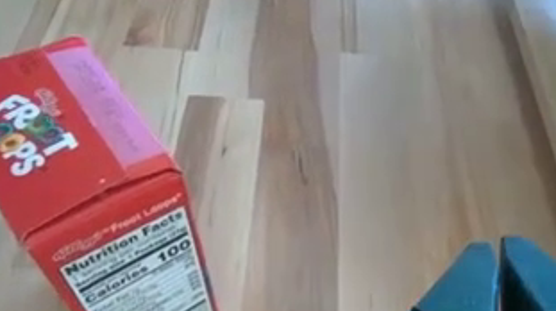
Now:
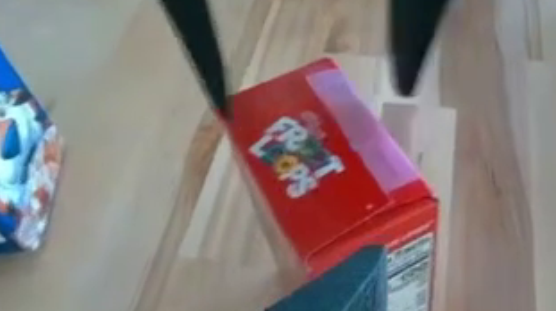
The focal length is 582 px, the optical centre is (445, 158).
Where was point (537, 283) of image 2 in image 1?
[339, 265]
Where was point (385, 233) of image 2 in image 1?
[120, 208]
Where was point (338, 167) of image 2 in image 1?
[72, 143]
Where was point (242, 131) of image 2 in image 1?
out of view
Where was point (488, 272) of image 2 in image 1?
[291, 258]
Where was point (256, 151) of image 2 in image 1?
out of view
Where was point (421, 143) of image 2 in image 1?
[225, 137]
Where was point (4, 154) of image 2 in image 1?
out of view
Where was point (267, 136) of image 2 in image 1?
out of view
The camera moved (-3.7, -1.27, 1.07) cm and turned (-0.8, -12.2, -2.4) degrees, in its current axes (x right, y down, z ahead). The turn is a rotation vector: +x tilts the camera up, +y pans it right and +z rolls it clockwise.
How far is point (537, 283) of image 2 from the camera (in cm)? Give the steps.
In image 1: (339, 265)
Lens distortion: small
With the camera's turn undone = (339, 265) rotated by (0.8, 12.2, 2.4) degrees = (460, 253)
Disparity in x = 460 - 537 = -77 px
Pixels from centre = 460 - 445 = 15 px
Depth = (focal length * move right - pixels from centre * move ahead) / disparity = (582 * (-3.7) - 15 * 1.07) / (-77) = (-2153.4 - 16.05) / (-77) = -2169.45 / (-77) = 28.2 cm
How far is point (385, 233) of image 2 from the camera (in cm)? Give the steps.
In image 1: (120, 208)
Lens distortion: small
With the camera's turn undone = (120, 208) rotated by (0.8, 12.2, 2.4) degrees = (266, 186)
Disparity in x = 266 - 385 = -119 px
Pixels from centre = 266 - 445 = -179 px
Depth = (focal length * move right - pixels from centre * move ahead) / disparity = (582 * (-3.7) - (-179) * 1.07) / (-119) = (-2153.4 - (-191.53)) / (-119) = -1961.87 / (-119) = 16.5 cm
